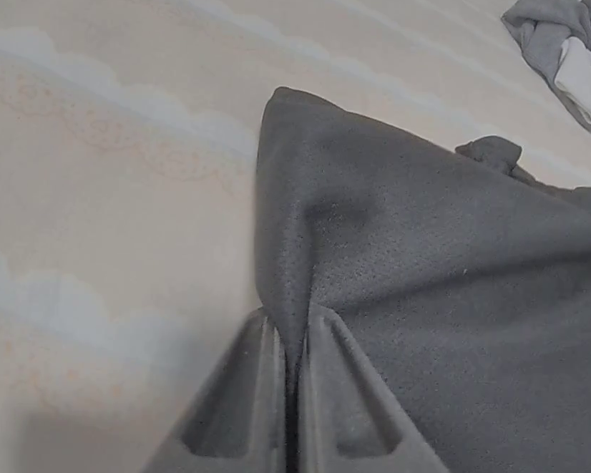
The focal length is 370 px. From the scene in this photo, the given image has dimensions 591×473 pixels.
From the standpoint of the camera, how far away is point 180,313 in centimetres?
10.4

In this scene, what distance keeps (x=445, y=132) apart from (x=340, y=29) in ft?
0.292

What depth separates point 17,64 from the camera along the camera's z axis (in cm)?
10.4

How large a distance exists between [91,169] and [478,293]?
0.463 ft

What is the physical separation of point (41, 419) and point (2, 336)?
2.2 centimetres

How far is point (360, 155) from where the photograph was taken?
12.2 centimetres

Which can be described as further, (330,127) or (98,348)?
(330,127)

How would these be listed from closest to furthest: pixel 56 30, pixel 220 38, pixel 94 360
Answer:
pixel 94 360
pixel 56 30
pixel 220 38

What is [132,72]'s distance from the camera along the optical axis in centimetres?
12.5

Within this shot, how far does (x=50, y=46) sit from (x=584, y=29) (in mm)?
526

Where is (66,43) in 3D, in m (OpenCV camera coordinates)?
(-0.091, -0.070, 0.116)

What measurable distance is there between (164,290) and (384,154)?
8.2cm

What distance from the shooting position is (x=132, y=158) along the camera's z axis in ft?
0.375

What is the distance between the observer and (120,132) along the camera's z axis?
4.53 inches

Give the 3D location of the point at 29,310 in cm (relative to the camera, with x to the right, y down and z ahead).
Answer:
(-6.7, 2.3, 8.6)

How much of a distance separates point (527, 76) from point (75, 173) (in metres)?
0.389

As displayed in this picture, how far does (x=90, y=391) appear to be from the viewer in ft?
0.284

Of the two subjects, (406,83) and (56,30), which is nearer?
(56,30)

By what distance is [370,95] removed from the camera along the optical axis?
0.183m

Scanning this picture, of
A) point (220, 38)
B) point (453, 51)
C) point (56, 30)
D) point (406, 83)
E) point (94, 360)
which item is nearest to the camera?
point (94, 360)

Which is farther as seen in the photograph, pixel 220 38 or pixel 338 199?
pixel 220 38

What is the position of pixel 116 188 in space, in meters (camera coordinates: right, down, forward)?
(-0.055, -0.013, 0.108)

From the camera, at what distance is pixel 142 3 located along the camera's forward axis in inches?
5.53
